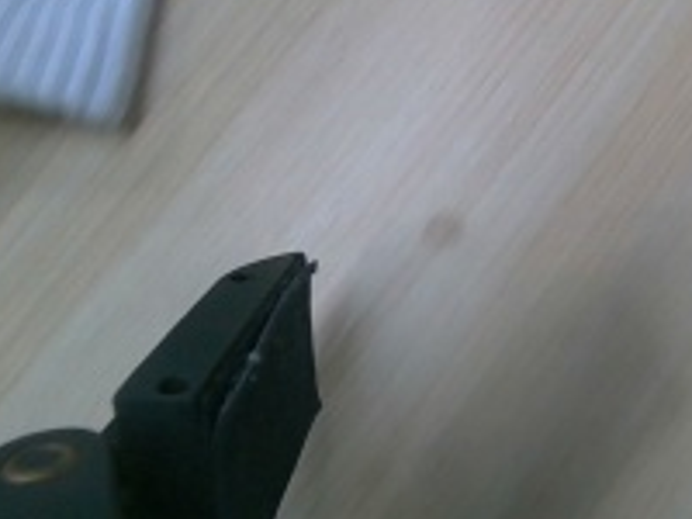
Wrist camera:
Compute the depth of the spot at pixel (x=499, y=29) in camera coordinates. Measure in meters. Roughly 0.126 meters.
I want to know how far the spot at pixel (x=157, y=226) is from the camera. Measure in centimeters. Roughly 12.5 centimeters.
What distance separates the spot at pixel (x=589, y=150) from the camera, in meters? Roughly 0.120 meters.
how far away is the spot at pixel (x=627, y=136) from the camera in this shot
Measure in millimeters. Roughly 120 millimeters.
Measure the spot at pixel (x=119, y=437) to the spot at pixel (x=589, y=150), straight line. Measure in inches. Roughly 3.4 inches.
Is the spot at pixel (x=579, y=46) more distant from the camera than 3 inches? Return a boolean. True
